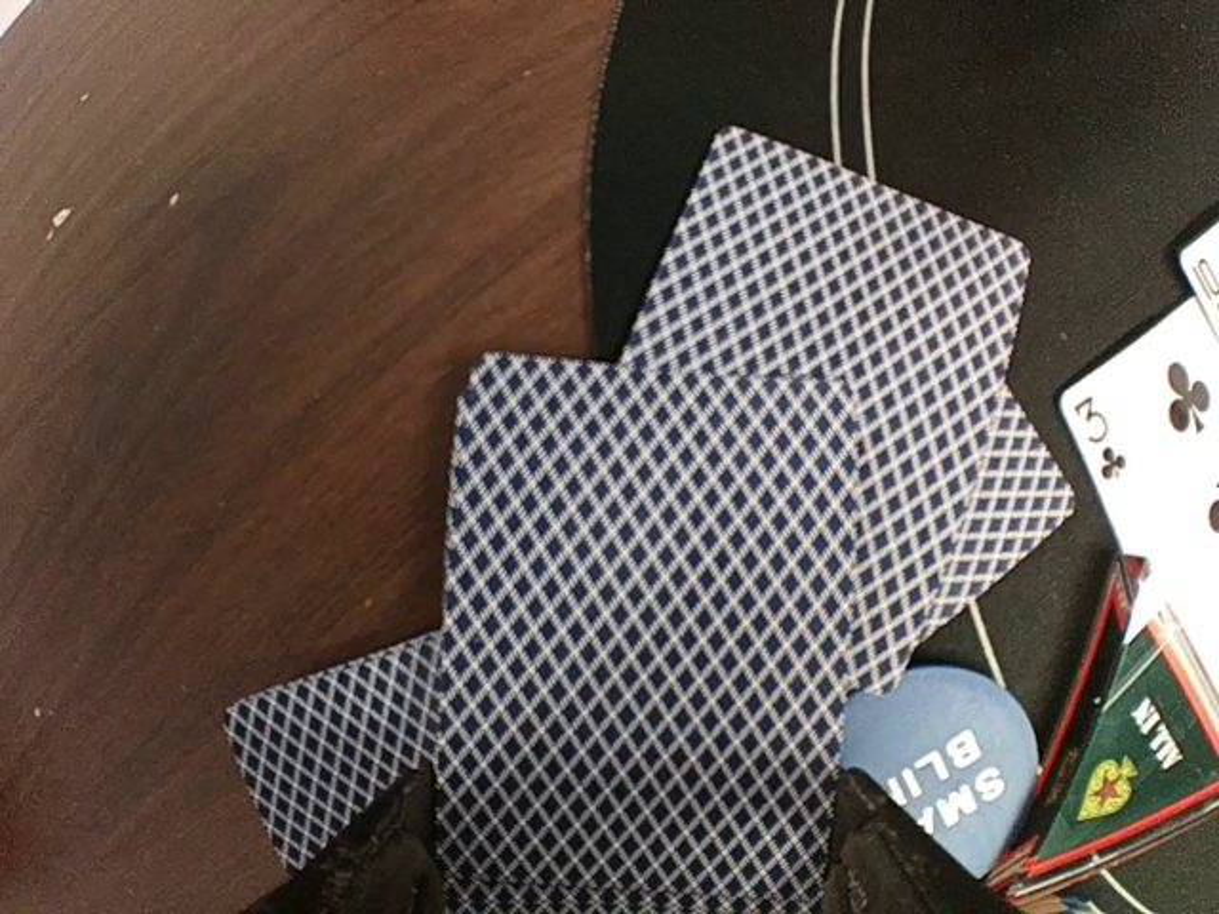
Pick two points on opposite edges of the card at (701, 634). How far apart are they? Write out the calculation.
Physical size ~ 6.1 cm
Edge pixels: (446, 616), (851, 645)
Apparent size = sqrt((851 - 446)**2 + (645 - 616)**2) = 406 px
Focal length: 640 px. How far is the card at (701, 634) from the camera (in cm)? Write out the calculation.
Distance = focal length * physical size / apparent size = 640 * 6.1 / 406 = 9.6 cm
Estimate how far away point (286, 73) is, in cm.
12.2
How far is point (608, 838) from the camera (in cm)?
7.4
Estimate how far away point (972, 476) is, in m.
0.10
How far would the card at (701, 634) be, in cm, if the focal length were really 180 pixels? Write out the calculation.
Distance = focal length * physical size / apparent size = 180 * 6.1 / 406 = 2.7 cm
